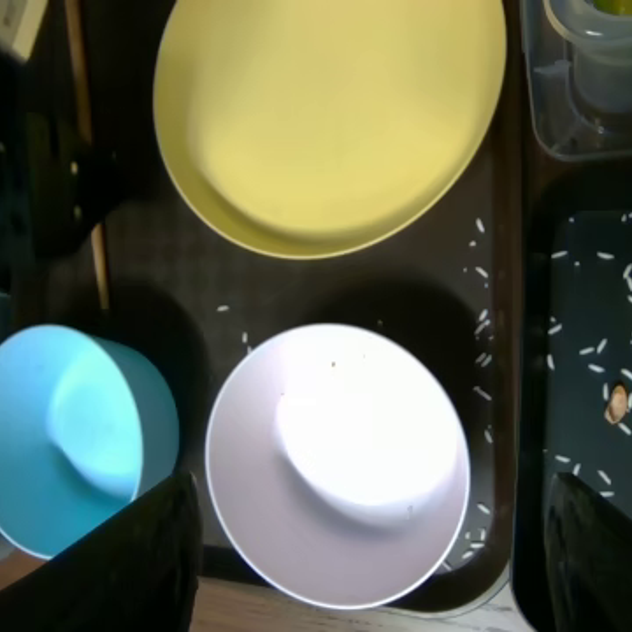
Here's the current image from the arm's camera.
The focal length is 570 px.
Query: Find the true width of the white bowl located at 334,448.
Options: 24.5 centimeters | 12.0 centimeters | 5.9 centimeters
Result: 12.0 centimeters
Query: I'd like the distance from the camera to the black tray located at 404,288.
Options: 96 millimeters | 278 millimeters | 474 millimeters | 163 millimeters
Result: 278 millimeters
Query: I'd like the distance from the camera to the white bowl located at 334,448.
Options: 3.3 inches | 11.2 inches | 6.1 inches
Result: 11.2 inches
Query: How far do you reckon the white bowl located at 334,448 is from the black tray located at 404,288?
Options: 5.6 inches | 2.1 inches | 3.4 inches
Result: 3.4 inches
